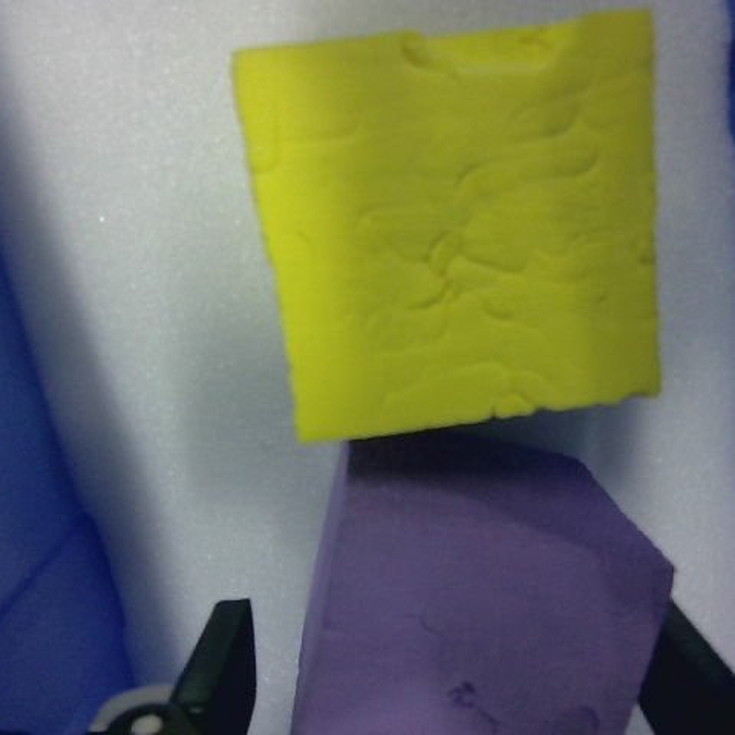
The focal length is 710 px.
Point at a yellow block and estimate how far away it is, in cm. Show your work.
Position in the image: (457, 274)
Opposite edges: (266, 247), (656, 205)
Apparent size = sqrt((656 - 266)**2 + (247 - 205)**2) = 392 px
Actual size ~ 5.9 cm
Depth = focal length * actual size / apparent size = 710 * 5.9 / 392 = 10.7 cm
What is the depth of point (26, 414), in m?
0.162
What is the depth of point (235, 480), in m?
0.178
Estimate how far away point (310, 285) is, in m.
0.108
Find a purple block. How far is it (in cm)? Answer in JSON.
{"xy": [480, 596], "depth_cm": 12.0}
